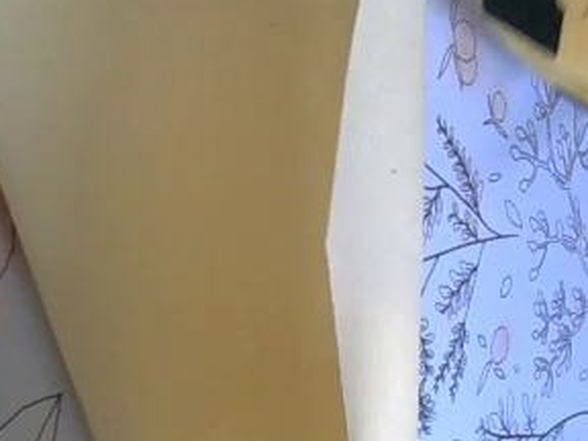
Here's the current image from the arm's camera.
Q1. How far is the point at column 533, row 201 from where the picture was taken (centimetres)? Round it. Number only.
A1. 20

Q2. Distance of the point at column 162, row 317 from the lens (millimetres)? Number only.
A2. 101

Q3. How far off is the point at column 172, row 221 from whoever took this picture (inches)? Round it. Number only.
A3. 4

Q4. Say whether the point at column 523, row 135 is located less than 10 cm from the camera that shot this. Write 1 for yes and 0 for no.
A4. 0

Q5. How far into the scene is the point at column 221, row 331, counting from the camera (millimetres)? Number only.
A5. 106

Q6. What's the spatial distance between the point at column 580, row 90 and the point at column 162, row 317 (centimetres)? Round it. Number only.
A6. 9

